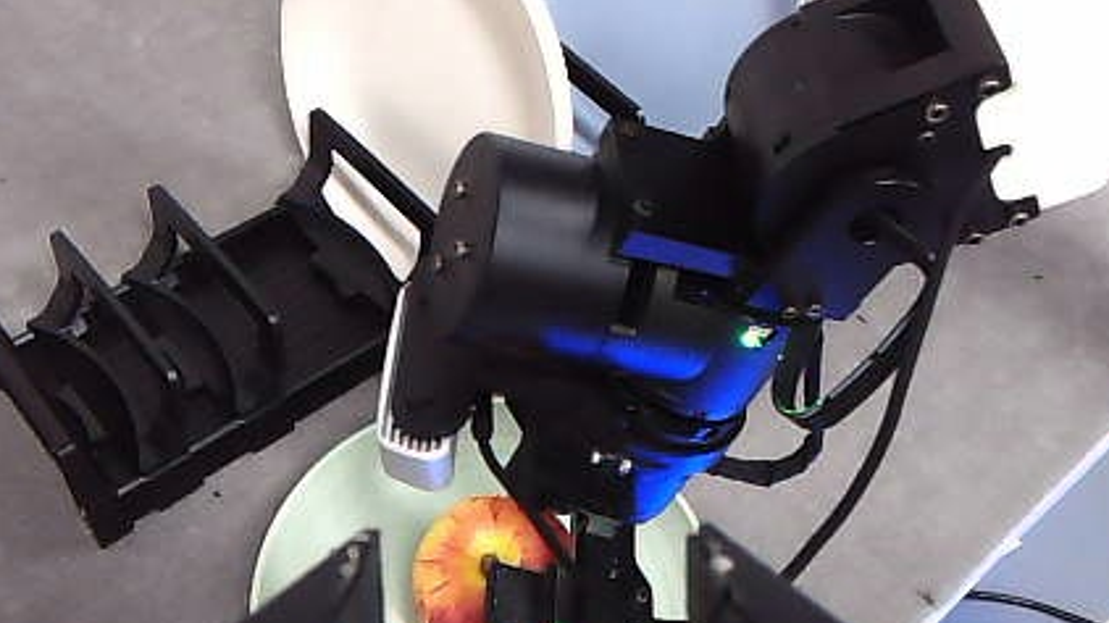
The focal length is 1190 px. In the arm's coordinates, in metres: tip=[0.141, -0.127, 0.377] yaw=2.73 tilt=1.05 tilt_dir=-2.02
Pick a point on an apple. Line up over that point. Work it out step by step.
Apple: at (484, 529)
Going straight down, the gripper lands: below the image
Error right in the image ~ 0.000 m
Error up in the image ~ 0.169 m
Image right, in the arm's axes = (cos(yaw), sin(yaw)) = (cos(2.73), sin(2.73)) = (-0.916, 0.400)
Image up, in the arm's axes = (-sin(yaw), cos(yaw)) = (-0.400, -0.916)
Move = error right * image right + error up * image up = 0.000 * (-0.916, 0.400) + 0.169 * (-0.400, -0.916) = (-0.068, -0.155) m
New position = tip + move = (0.141, -0.127) + (-0.068, -0.155) = (0.073, -0.282) m
Length of the move = sqrt((-0.068)**2 + (-0.155)**2) = 0.169 m
Lined up before moving (within 0.02 m)? 0.169 >= 0.02, so no
